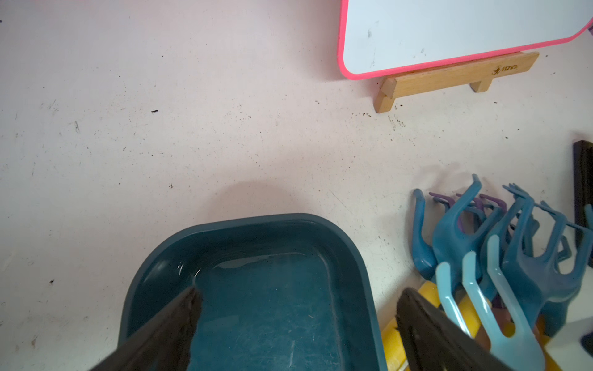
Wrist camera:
In 3D, how far are the fingertips from the yellow handle at (390, 334)? Right now, the yellow handle at (390, 334) is 13.8 centimeters from the gripper tips.
